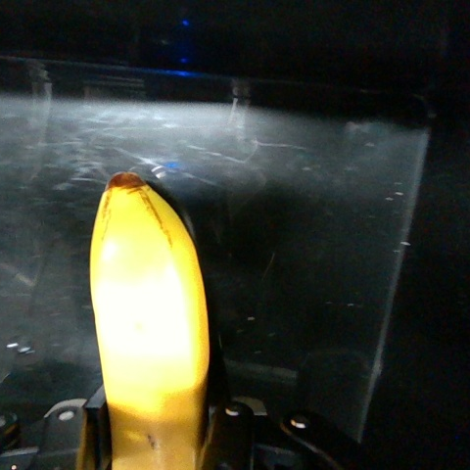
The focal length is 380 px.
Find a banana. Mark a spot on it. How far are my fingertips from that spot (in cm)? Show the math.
Where the fingertips would meet: at (168, 382), depth ~ 16.4 cm
Banana: at (148, 299), depth ~ 10.6 cm
Ahead = object depth - fingertip depth = 10.6 - 16.4 = -5.8 cm
Right of the fingertips ~ -0.2 cm
Down from the fingertips ~ -4.6 cm
Distance = sqrt(ahead**2 + right**2 + down**2) = sqrt((-5.8)**2 + (-0.2)**2 + (-4.6)**2) = 7.4 cm
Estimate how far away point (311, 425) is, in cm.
10.6
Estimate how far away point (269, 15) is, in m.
0.113
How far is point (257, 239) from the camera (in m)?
0.144
